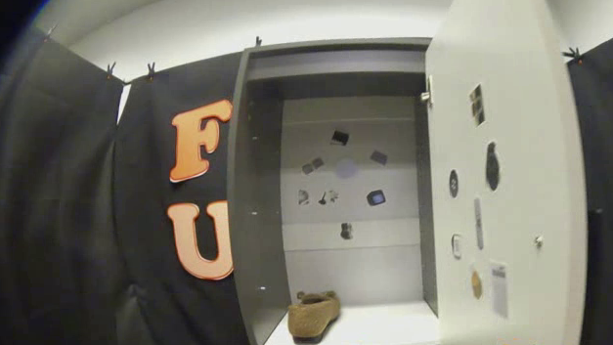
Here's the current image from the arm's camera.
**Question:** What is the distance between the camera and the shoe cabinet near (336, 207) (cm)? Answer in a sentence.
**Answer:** The shoe cabinet near (336, 207) appears at a camera distance of 78.5 centimetres.

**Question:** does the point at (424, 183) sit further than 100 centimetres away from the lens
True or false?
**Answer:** false

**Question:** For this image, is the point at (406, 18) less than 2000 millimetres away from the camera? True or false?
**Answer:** true

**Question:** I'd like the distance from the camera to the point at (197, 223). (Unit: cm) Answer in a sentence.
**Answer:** From the viewpoint of this photo, the point at (197, 223) is 104.3 centimetres away.

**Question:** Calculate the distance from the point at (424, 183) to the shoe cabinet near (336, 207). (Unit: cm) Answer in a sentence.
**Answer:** The point at (424, 183) and the shoe cabinet near (336, 207) are 22.8 centimetres apart.

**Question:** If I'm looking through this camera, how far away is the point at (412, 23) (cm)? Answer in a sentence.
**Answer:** The range from the camera to the point at (412, 23) is 125.6 centimetres.

